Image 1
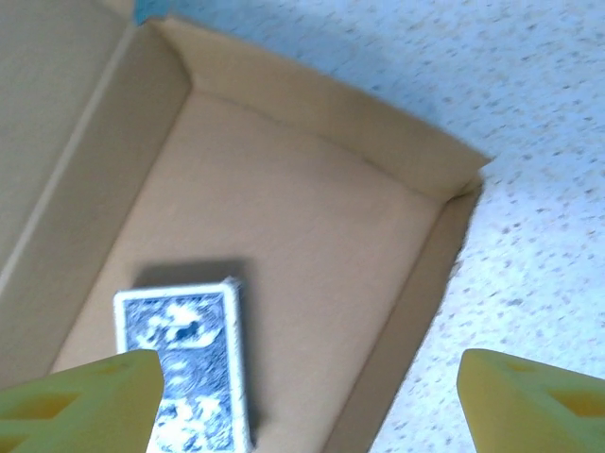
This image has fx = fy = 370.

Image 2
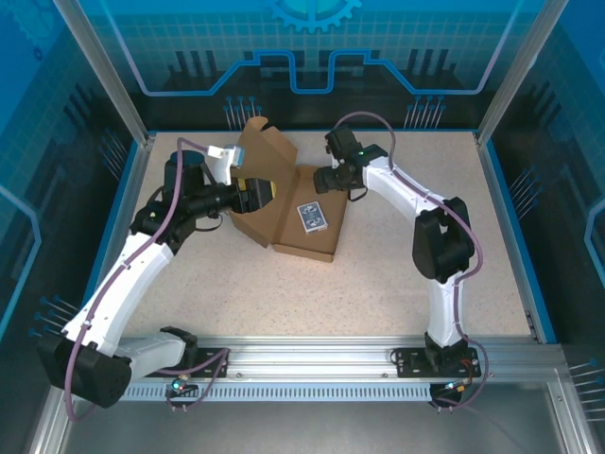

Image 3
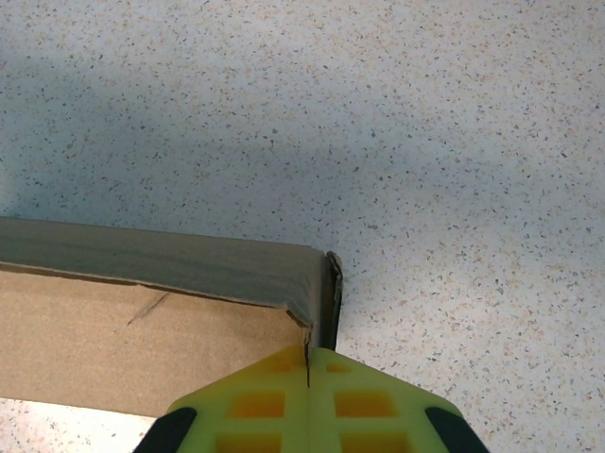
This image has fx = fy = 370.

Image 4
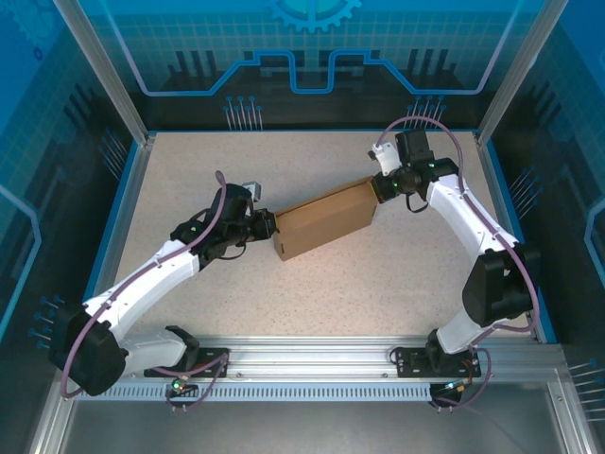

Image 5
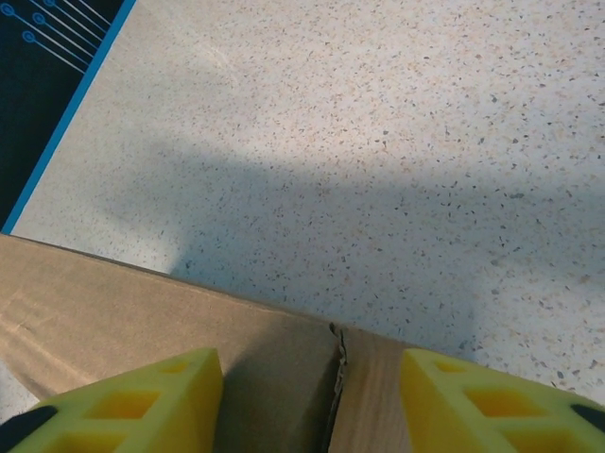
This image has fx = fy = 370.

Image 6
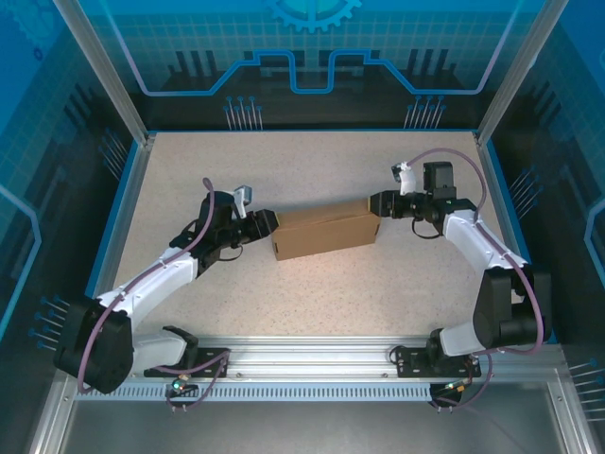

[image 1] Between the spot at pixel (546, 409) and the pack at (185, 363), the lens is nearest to the spot at pixel (546, 409).
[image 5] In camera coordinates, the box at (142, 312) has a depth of 130 mm.
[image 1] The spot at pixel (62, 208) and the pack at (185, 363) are 97 mm apart.
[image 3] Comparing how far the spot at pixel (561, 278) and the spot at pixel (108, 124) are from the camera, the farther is the spot at pixel (108, 124).
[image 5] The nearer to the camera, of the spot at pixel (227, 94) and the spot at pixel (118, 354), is the spot at pixel (118, 354).
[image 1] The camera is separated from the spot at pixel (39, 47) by 150 mm.
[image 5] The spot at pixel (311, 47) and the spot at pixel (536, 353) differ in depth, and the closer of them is the spot at pixel (536, 353).
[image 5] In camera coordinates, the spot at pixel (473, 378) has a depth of 73 mm.
